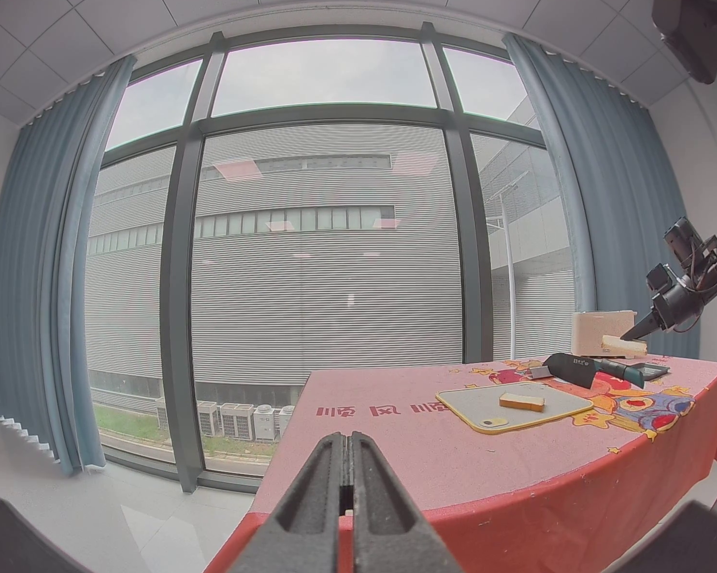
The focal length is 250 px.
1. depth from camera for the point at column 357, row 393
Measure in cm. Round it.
51 cm or so.
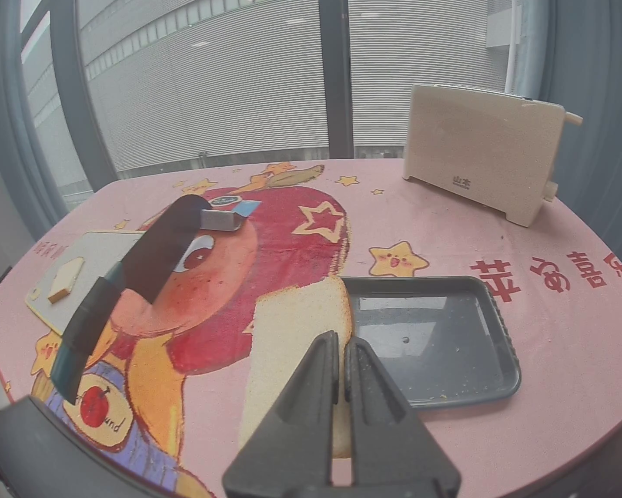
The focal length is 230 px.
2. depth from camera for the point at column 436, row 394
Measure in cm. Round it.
12 cm or so.
